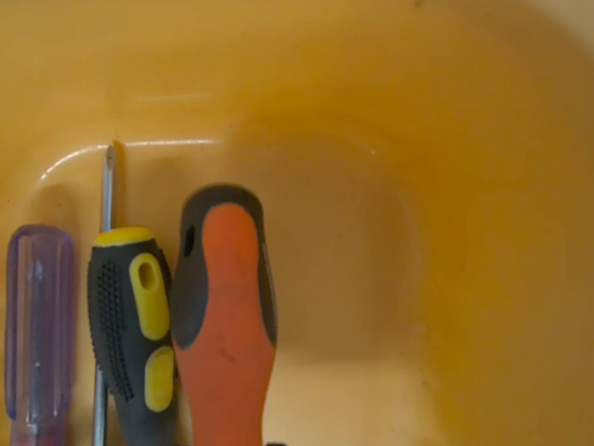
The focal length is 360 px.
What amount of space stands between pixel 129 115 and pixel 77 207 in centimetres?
3.5

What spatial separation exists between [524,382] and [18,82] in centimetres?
13.4

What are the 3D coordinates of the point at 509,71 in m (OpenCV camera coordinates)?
(0.036, -0.024, 0.075)

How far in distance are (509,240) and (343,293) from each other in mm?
47

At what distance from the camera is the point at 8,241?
0.10 meters

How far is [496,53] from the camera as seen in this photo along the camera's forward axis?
2.90 inches

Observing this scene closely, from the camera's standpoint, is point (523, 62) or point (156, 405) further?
point (156, 405)

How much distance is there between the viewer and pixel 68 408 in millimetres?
112

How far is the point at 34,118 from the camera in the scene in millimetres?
97

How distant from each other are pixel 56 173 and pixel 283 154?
0.08m

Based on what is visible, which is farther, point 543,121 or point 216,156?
point 216,156

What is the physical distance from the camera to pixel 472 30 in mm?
73

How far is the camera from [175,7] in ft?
0.23

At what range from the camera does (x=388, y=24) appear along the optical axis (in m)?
0.08

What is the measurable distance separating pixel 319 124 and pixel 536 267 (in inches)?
2.49

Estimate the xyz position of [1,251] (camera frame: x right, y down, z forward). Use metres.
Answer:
(-0.099, 0.009, 0.105)

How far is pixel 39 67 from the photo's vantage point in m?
0.08

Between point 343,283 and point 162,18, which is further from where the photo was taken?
point 343,283

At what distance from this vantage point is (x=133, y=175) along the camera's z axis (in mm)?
115

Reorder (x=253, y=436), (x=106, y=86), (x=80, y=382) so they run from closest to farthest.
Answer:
(x=253, y=436) → (x=106, y=86) → (x=80, y=382)

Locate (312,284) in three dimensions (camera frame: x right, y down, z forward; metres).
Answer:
(0.004, 0.019, 0.119)

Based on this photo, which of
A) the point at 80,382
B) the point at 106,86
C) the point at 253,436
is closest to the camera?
the point at 253,436

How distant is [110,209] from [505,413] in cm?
12.0
